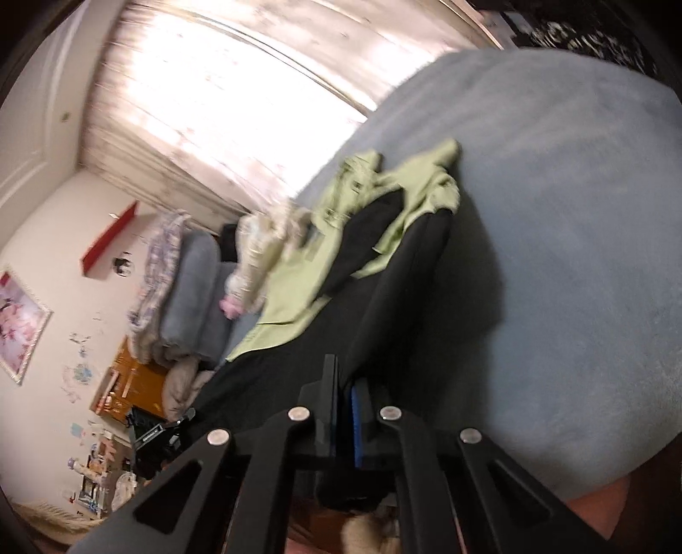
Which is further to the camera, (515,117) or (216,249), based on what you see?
(216,249)

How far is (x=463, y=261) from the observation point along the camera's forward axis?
257 mm

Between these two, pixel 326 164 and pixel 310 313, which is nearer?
pixel 310 313

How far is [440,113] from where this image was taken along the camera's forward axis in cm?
50.0

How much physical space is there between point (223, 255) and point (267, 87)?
1090 mm

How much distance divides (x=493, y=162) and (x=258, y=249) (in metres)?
0.637

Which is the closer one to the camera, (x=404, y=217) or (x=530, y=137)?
(x=530, y=137)

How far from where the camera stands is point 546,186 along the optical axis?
7.68 inches

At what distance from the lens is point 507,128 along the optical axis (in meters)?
0.283

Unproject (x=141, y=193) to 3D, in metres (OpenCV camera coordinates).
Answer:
(-1.643, -0.821, 1.542)

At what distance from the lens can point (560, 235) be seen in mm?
166

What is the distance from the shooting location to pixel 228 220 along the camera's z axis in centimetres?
179.2

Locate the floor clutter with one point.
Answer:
(102,473)

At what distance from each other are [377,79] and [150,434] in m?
1.644

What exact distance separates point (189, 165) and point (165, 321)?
45.99 inches

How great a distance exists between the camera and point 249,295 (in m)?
0.816

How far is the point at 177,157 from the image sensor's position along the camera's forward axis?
135.5 centimetres

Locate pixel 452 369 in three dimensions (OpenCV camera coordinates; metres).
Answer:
(0.095, 0.065, 0.206)
